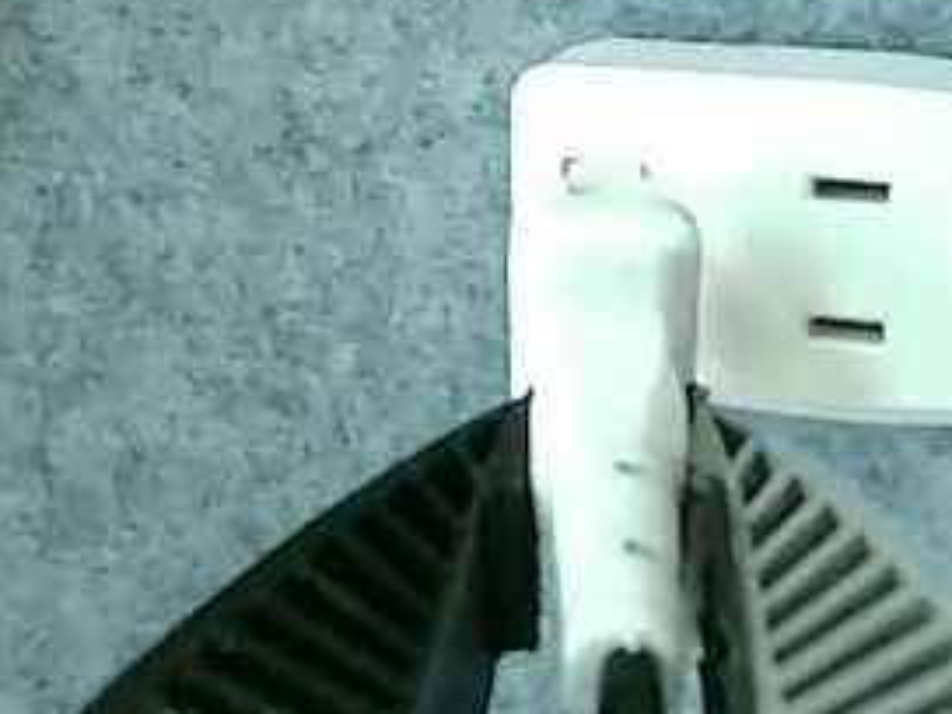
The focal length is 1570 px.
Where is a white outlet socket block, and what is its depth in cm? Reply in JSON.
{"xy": [915, 229], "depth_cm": 13.0}
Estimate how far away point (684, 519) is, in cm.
12.4
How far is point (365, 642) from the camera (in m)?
0.103
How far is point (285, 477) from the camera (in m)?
0.178
